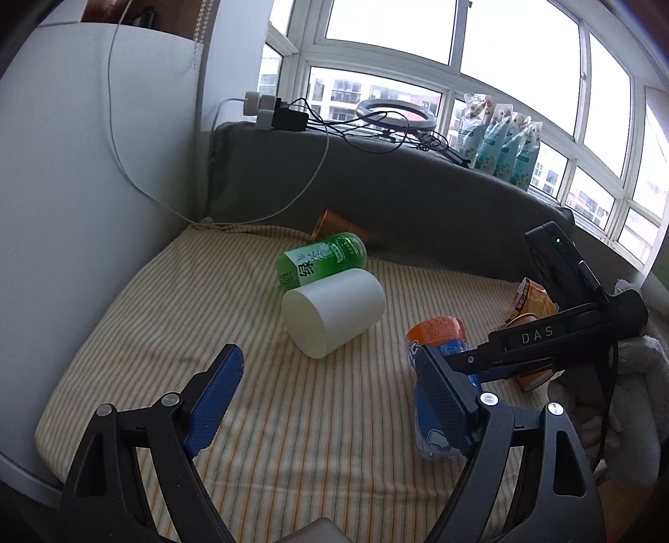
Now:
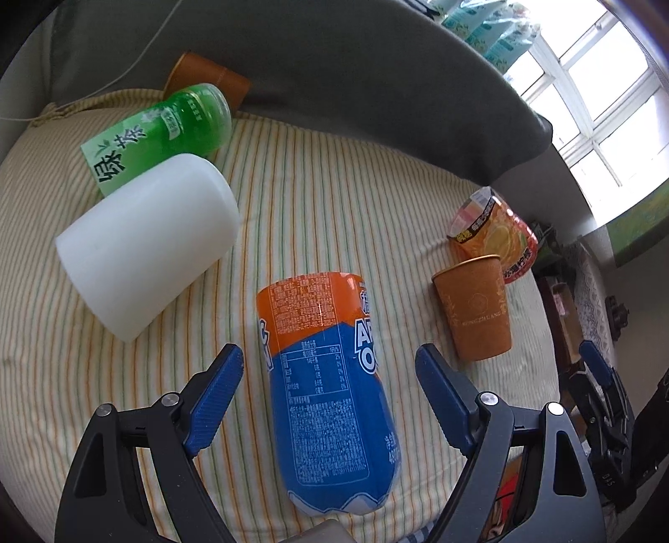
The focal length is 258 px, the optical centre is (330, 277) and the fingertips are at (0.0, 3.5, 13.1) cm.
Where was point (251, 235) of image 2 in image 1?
[384, 321]
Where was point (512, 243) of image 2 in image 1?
[548, 309]
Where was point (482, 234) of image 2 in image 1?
[525, 309]
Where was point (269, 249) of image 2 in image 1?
[395, 329]
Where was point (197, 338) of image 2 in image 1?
[357, 367]
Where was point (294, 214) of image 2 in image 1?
[407, 313]
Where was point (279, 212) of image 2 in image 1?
[398, 312]
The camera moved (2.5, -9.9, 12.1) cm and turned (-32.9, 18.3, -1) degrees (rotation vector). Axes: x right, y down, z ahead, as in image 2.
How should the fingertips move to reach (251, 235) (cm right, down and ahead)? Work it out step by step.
Same point in image 1: (384, 321)
Lens distortion: small
With the camera's turn undone = (384, 321) rotated by (32.9, -18.3, 1) degrees = (300, 166)
Shift in y = 166 - 235 = -69 px
Pixels from centre = 166 - 277 = -111 px
Depth = (focal length * move down - pixels from centre * move ahead) / shift = (258 * (-9.9) - (-111) * 12.1) / (-69) = (-2554.2 - (-1343.1)) / (-69) = -1211.1 / (-69) = 17.6 cm
Right of the camera ~ -5.6 cm
Down from the camera ~ -3.0 cm
From the fingertips = (right, down, depth) - fingertips = (-5.6, -3.0, 17.6) - (0.0, 3.5, 13.1) = (-5.6, -6.5, 4.5) cm
Between the fingers? no
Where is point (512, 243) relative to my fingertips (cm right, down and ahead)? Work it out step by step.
Same point in image 1: (548, 309)
Lens distortion: too large to triangulate
Depth by eye ~ 22.7 cm
Right of the camera ~ 19.8 cm
Down from the camera ~ -3.7 cm
From the fingertips = (right, down, depth) - fingertips = (19.8, -3.7, 22.7) - (0.0, 3.5, 13.1) = (19.8, -7.2, 9.6) cm
Between the fingers? no
